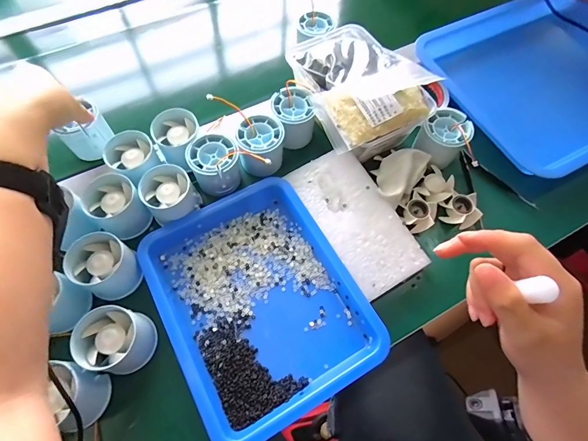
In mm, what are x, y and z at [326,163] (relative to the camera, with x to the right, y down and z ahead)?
(37, -64, 383)

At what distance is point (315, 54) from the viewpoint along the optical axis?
15.62 inches

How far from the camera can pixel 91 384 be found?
11.44 inches

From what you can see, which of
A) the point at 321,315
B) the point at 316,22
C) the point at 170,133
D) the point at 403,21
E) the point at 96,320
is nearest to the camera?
the point at 96,320

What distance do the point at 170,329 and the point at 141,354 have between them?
40mm

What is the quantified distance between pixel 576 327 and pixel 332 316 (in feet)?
0.620

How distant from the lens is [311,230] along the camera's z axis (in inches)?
13.90

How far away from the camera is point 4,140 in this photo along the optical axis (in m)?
0.224

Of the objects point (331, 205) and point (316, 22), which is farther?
point (316, 22)

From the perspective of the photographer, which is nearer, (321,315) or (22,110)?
(22,110)

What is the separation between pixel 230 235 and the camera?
1.213 feet

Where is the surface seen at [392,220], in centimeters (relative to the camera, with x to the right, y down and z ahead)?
(10.4, 0.0, 35.8)

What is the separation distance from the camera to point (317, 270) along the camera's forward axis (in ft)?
1.166

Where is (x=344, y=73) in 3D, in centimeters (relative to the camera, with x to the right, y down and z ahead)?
(5.5, -15.9, 36.4)

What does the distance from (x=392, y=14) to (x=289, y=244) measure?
613mm

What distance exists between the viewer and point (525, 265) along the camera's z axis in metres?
0.221

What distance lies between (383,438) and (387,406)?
4.1cm

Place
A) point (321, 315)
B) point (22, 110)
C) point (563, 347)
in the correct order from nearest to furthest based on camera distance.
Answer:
point (563, 347), point (22, 110), point (321, 315)

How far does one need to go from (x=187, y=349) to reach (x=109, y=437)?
0.333 feet

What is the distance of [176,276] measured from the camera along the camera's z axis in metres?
0.351

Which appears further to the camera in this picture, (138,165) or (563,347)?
(138,165)

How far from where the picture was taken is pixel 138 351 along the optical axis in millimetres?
314

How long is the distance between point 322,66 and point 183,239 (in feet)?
0.815
